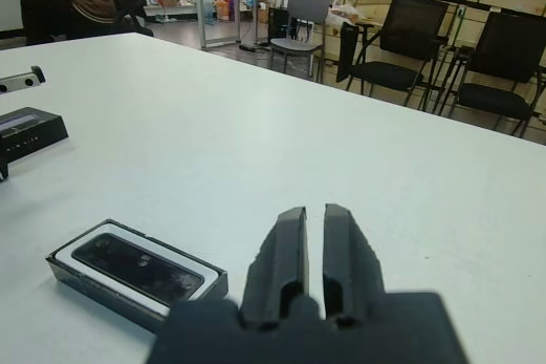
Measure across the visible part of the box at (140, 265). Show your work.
True size: about 5.3 cm
Edge pixels: (119, 313), (153, 238)
Size in the image = sqrt((153 - 119)^2 + (313 - 238)^2) = 82 px
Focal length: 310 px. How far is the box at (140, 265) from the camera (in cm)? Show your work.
Distance = focal length * true size / size in the image = 310 * 5.3 / 82 = 20.0 cm
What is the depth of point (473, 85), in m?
2.194
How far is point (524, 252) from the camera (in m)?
0.302
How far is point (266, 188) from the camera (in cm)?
33.4
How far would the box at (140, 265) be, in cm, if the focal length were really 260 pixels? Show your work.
Distance = focal length * true size / size in the image = 260 * 5.3 / 82 = 16.8 cm
